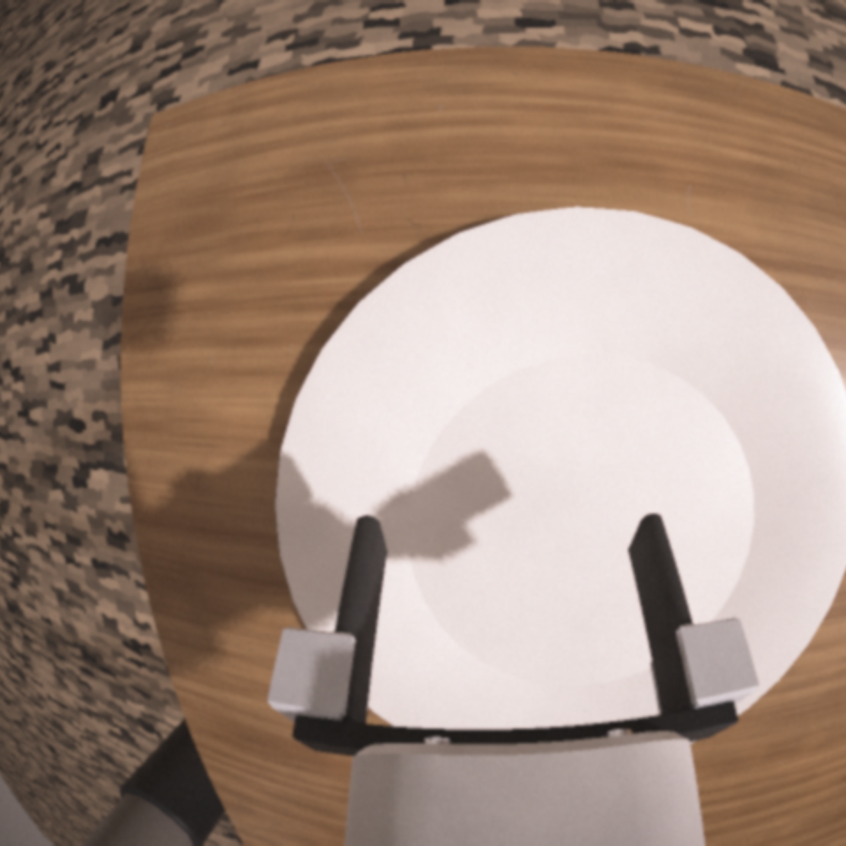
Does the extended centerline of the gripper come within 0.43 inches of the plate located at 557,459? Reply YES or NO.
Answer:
NO
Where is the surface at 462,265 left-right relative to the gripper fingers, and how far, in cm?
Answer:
Maybe 1.5 centimetres left.
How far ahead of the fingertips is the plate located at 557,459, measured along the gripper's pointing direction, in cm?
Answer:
Still 4.8 centimetres.
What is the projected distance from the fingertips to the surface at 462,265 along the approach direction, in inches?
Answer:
Looks like 3.3 inches.
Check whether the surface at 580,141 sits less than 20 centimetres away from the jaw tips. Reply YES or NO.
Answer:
YES
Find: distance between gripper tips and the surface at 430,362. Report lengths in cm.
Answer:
Distance is 7.4 centimetres.
